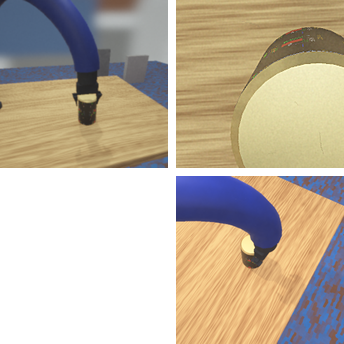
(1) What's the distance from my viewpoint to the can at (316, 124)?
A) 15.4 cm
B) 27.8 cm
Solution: A)
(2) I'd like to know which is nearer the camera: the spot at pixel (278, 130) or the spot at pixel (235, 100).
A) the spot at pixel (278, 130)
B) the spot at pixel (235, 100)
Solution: A)
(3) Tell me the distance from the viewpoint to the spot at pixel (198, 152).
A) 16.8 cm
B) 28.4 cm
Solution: B)
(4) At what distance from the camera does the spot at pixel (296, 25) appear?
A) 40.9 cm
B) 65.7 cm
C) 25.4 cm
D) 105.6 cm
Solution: C)
